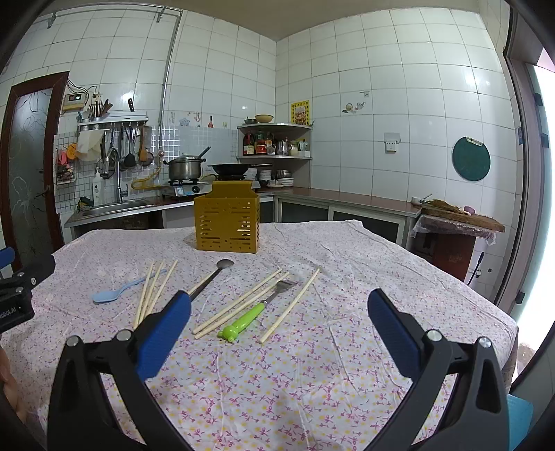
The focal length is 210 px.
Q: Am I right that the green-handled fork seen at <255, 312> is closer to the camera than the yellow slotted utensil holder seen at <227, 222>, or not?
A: yes
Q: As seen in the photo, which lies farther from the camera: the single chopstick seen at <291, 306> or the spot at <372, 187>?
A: the spot at <372, 187>
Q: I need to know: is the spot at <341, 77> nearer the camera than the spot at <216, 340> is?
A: no
